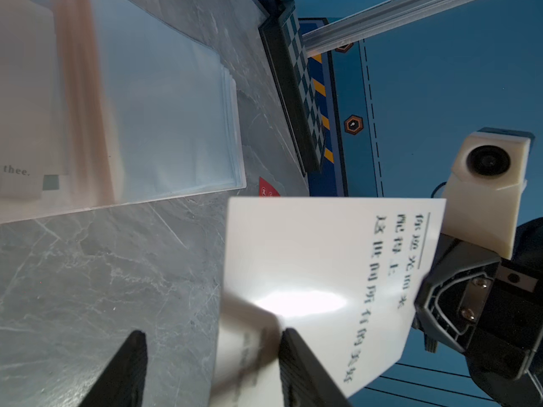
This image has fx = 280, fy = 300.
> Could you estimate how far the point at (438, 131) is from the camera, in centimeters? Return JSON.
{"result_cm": 68.9}
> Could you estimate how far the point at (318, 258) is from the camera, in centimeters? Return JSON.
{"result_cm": 11.1}
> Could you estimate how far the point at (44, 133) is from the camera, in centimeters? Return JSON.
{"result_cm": 13.1}
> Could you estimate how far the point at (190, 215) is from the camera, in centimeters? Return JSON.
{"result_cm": 28.1}
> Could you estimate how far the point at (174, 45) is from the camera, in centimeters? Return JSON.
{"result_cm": 24.2}
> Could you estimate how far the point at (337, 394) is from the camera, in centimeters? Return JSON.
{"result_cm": 7.5}
